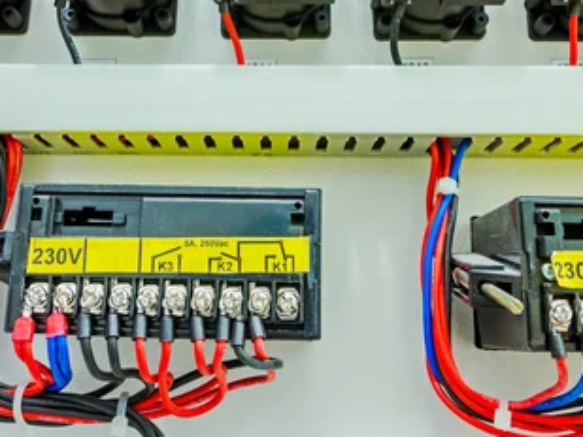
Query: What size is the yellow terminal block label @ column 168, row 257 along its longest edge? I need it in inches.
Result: ~3.3 inches.
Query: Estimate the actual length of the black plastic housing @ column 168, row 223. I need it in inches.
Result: ~3.7 inches.
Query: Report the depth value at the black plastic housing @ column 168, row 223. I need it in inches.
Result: ~11.5 inches.
